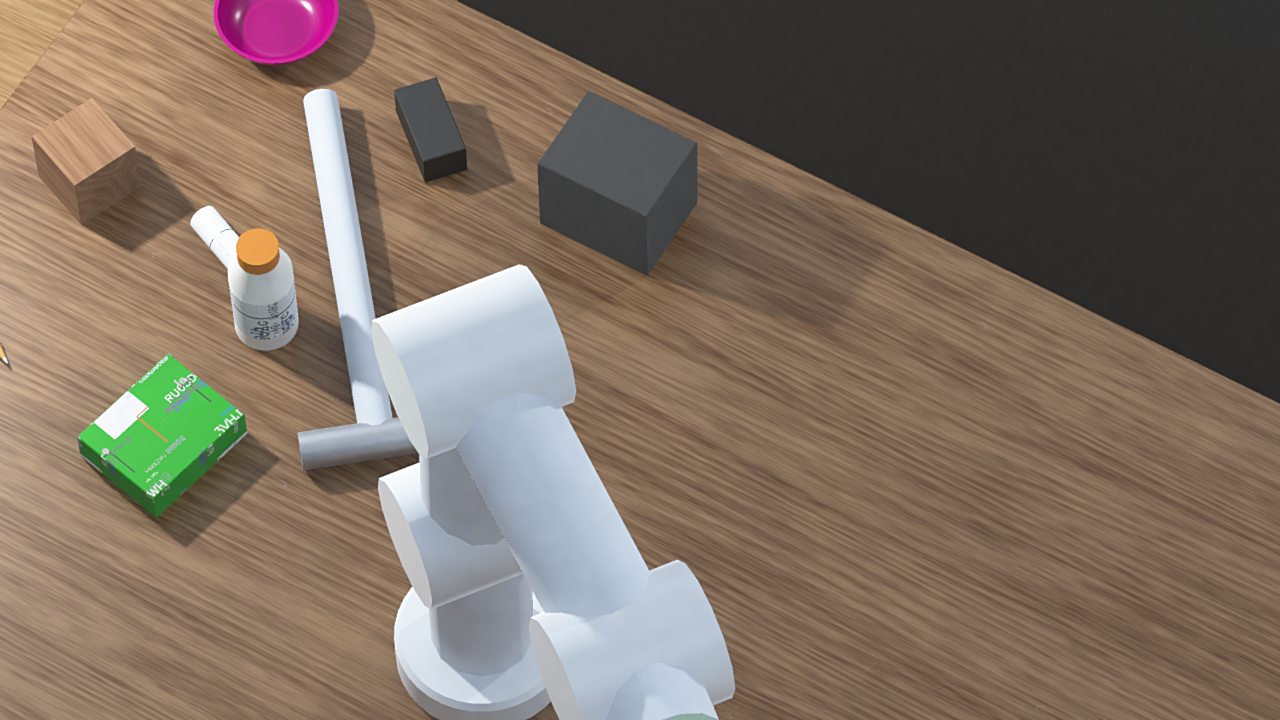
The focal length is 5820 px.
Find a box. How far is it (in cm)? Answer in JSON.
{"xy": [430, 129], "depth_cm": 418.9}
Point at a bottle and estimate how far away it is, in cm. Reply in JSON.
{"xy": [262, 291], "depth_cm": 406.7}
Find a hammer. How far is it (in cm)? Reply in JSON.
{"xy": [351, 303], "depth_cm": 412.0}
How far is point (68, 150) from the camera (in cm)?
415.5
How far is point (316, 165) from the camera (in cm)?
418.8
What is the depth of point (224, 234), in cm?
415.6
